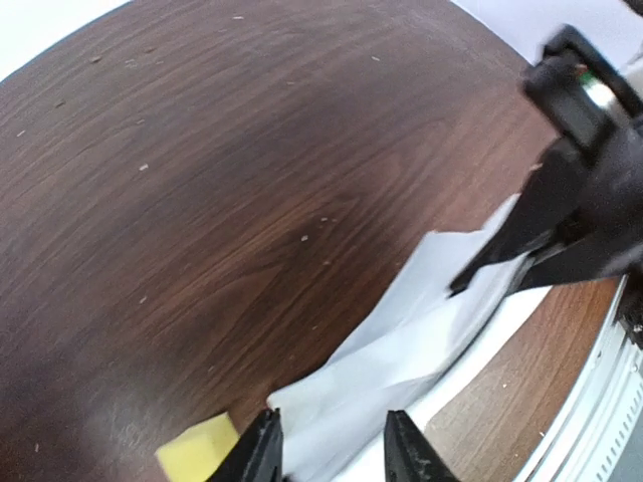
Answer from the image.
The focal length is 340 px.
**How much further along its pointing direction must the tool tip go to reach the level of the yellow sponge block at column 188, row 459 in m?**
0.050

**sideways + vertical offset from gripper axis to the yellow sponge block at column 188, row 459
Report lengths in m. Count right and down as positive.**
-0.100, 0.124

